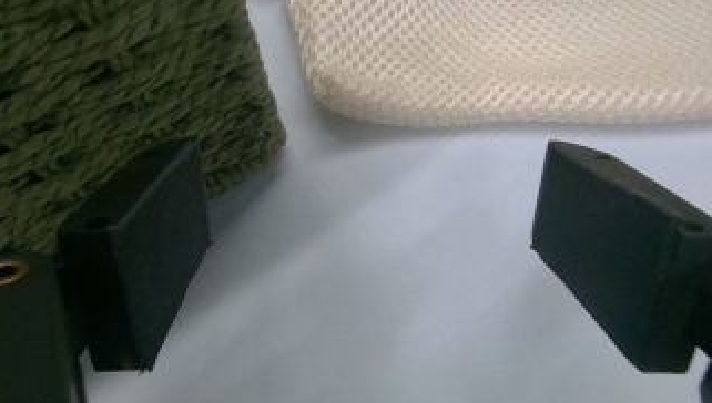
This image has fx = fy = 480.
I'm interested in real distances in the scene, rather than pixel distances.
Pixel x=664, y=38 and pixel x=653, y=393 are 116 mm apart.
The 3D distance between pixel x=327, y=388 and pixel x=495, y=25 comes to 130 mm.
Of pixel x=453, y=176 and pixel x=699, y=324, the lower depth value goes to pixel x=699, y=324.
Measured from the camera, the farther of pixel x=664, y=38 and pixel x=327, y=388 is pixel x=664, y=38.
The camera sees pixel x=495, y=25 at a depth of 166 mm.
